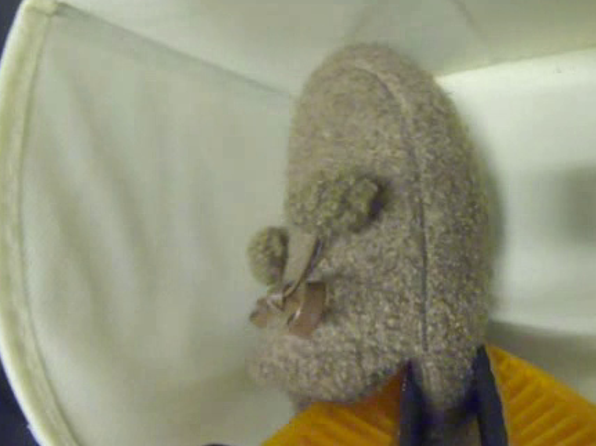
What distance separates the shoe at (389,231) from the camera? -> Depth: 0.137m.
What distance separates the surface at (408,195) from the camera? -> Depth: 0.136m.
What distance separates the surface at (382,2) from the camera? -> Depth: 0.121m.
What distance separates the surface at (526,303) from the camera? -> Depth: 0.168m.
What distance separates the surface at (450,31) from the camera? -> Depth: 0.140m.
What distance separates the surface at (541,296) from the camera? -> Depth: 0.164m.
